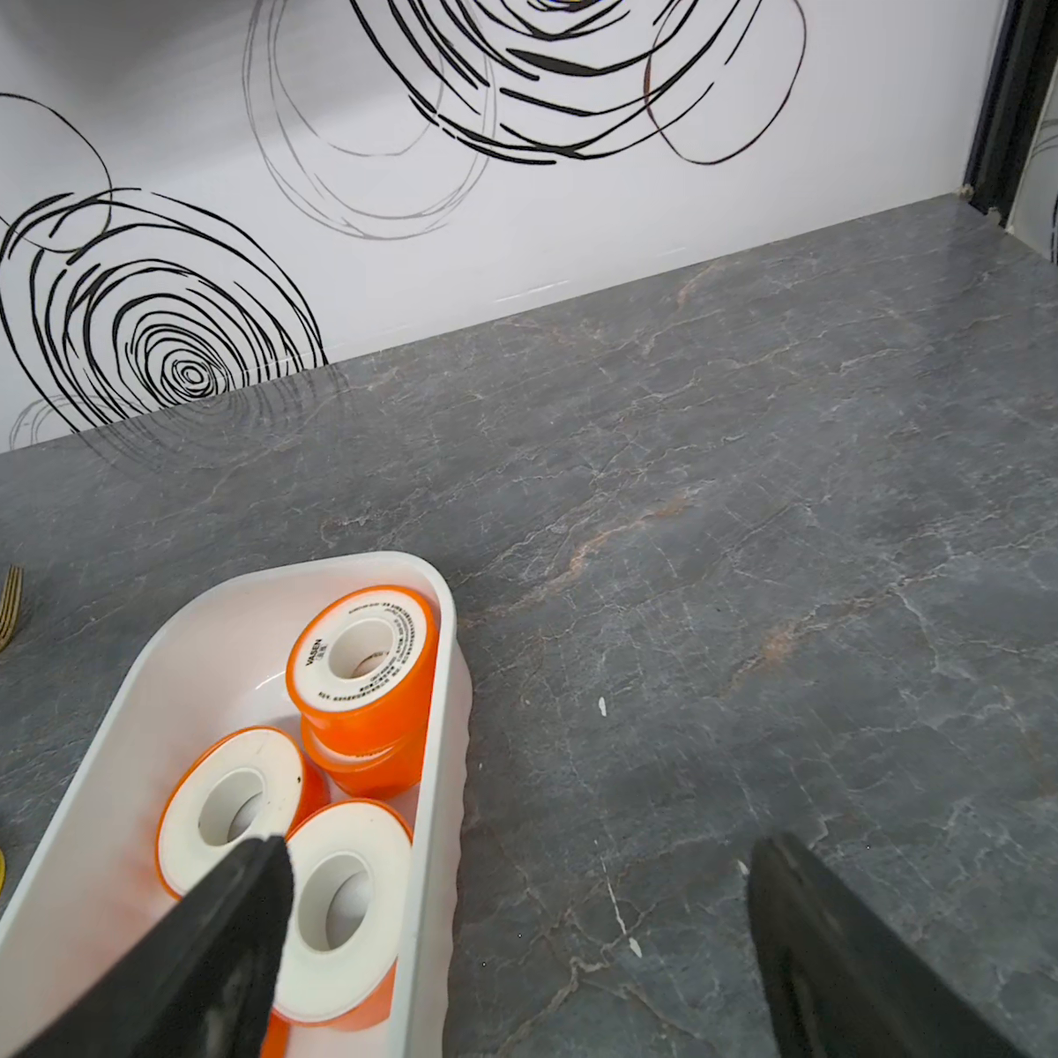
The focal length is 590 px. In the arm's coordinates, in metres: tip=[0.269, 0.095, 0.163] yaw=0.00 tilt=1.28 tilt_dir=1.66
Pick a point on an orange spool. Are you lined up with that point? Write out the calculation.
Orange spool: pixel (361, 659)
Where the gripper would land if it went straight down: (656, 1030)
Offset right in the image ≈ -0.109 m
Offset up in the image ≈ 0.124 m
Image right, in the arm's axes = (cos(yaw), sin(yaw)) = (cos(0.00), sin(0.00)) = (1.000, 0.000)
Image up, in the arm's axes = (-sin(yaw), cos(yaw)) = (0.000, 1.000)
Move = offset right · image right + offset up · image up = -0.109 · (1.000, 0.000) + 0.124 · (0.000, 1.000) = (-0.109, 0.124) m
Goal = tip + move = (0.269, 0.095) + (-0.109, 0.124) = (0.160, 0.219) m
Length of the move = √((-0.109)² + 0.124²) = 0.165 m
Lined up (within 0.02 m)? 0.165 ≥ 0.02, so no
